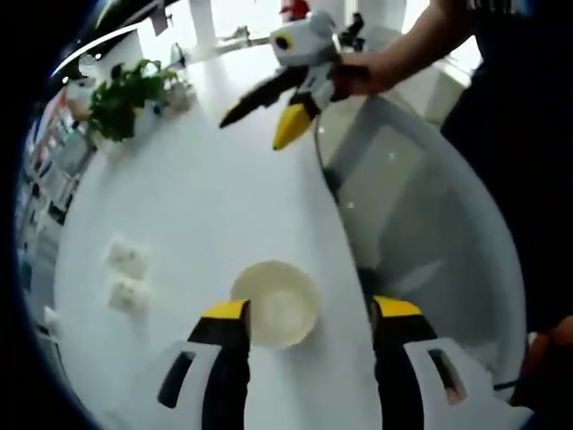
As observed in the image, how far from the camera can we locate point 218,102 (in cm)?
49.7

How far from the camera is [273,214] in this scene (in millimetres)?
290

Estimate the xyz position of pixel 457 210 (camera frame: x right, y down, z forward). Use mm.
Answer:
(164, -10, 160)

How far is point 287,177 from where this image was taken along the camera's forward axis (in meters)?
0.324

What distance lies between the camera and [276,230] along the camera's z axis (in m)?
0.277

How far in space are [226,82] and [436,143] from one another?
81.6 cm

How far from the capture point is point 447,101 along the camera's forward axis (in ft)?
4.613

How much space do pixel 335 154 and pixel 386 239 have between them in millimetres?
174

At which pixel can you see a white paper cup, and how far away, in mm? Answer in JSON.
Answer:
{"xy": [277, 306], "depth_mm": 145}

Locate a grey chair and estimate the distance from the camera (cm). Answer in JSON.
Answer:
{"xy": [420, 206], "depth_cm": 21.0}

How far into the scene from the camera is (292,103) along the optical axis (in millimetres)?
153

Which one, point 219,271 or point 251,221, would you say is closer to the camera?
point 219,271

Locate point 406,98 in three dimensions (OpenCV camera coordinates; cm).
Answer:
(127.5, -154.6, 183.1)

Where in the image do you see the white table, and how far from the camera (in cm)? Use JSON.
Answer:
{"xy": [206, 197], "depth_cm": 30.9}

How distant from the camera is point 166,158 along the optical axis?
0.375 meters

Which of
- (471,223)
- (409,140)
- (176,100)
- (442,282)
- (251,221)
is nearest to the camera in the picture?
(471,223)

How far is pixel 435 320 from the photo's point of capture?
6.35 inches

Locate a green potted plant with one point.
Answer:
(126,94)

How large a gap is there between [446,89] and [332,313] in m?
2.386

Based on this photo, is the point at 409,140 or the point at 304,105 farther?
the point at 409,140

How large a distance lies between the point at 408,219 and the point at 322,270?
133 millimetres
